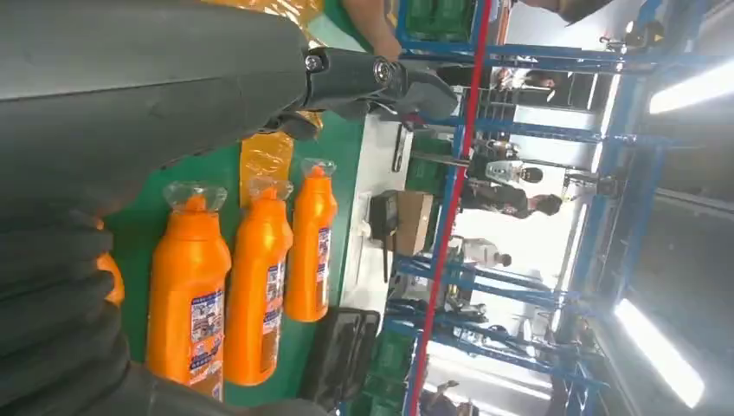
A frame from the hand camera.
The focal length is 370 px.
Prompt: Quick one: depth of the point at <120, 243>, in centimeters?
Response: Looks like 34.3cm.

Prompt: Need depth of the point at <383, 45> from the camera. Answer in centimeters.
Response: I'd say 75.8cm.

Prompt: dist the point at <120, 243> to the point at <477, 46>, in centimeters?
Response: About 203.4cm.

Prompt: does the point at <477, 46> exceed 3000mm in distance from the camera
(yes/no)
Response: No.

